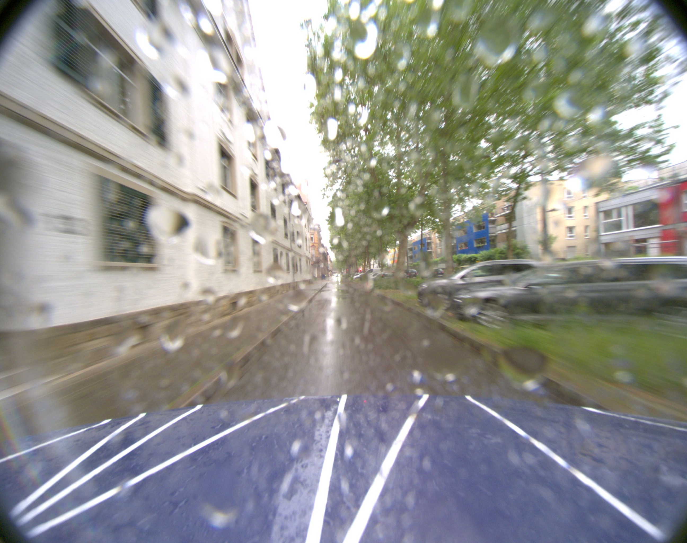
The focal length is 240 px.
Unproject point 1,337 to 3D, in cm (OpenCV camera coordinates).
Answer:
(-474, 87, 333)

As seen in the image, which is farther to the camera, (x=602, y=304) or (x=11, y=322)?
(x=602, y=304)

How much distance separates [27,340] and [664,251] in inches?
1396

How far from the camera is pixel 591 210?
33.8 metres

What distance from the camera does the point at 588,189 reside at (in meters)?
33.7

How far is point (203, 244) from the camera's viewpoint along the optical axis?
24.3ft

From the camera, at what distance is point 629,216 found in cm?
2408

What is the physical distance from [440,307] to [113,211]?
866cm

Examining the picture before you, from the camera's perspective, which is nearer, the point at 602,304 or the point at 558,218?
the point at 602,304

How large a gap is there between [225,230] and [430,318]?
761cm

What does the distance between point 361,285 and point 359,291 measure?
29.4ft

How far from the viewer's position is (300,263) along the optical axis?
2708cm

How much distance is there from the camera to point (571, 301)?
4687mm

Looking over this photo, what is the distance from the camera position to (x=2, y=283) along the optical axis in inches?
131

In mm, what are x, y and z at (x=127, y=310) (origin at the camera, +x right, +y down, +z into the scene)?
(-4323, 713, 4798)

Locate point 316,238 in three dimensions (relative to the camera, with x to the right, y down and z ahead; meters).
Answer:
(-6.41, -7.93, 53.77)

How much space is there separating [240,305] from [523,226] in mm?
38448

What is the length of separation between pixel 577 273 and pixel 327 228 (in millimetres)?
55886

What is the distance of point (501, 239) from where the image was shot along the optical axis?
133 feet

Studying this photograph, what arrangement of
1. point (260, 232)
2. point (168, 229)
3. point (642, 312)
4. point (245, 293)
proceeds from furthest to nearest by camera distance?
1. point (260, 232)
2. point (245, 293)
3. point (168, 229)
4. point (642, 312)

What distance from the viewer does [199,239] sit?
7.15 metres

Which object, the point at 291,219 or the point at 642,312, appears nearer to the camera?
the point at 642,312

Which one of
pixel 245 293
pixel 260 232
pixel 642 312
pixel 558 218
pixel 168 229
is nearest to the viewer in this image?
pixel 642 312
